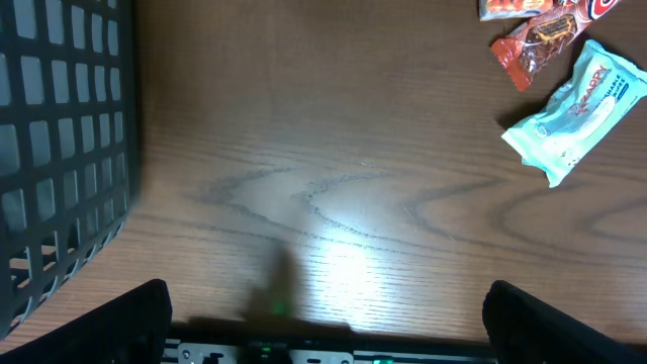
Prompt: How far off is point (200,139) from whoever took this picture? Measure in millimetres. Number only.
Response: 333

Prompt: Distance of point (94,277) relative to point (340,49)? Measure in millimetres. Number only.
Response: 371

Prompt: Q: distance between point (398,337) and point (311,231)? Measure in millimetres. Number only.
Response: 172

